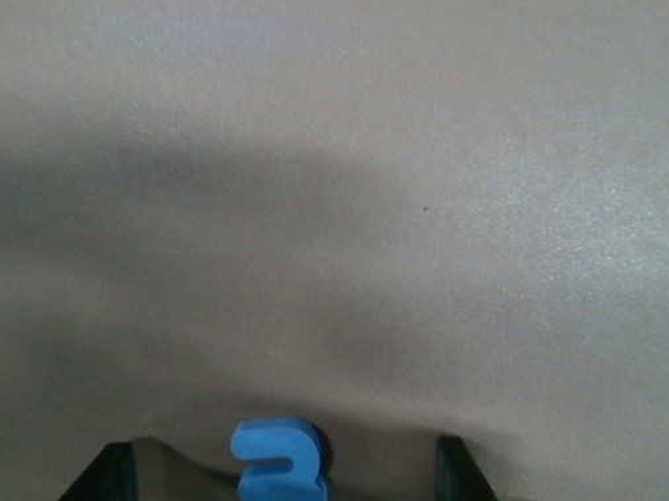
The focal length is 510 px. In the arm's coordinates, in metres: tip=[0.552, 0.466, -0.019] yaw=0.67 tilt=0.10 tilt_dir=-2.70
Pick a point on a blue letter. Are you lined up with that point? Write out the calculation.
Blue letter: at (280, 487)
Spot straight below the gripper: (286, 447)
Offset right in the picture ≈ 0.002 m
Offset up in the picture ≈ 0.000 m
Picture right, in the arm's axes = (cos(yaw), sin(yaw)) = (cos(0.67), sin(0.67)) = (0.784, 0.621)
Picture up, in the arm's axes = (-sin(yaw), cos(yaw)) = (-0.621, 0.784)
Move = offset right * picture right + offset up * picture up = 0.002 * (0.784, 0.621) + 0.000 * (-0.621, 0.784) = (0.002, 0.001) m
New position = tip + move = (0.552, 0.466) + (0.002, 0.001) = (0.554, 0.467) m
Distance to move = sqrt(0.002^2 + 0.001^2) = 0.002 m
Lined up (within 0.02 m)? 0.002 < 0.02, so yes
